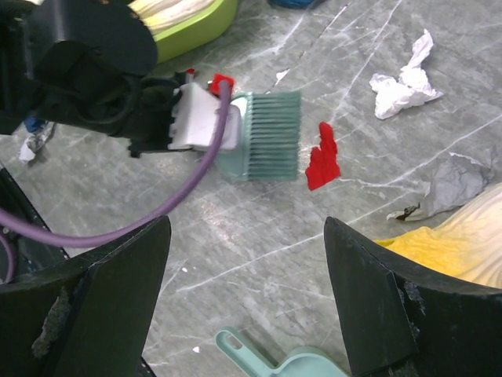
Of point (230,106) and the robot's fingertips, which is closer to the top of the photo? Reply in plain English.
Point (230,106) is nearer the top of the photo than the robot's fingertips.
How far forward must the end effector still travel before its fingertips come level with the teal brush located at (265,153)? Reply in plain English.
Still 21.6cm.
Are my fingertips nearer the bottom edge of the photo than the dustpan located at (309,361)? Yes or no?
No.
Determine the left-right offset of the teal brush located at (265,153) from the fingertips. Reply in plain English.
It comes to 1.5cm to the right.
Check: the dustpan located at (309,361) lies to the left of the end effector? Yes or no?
no
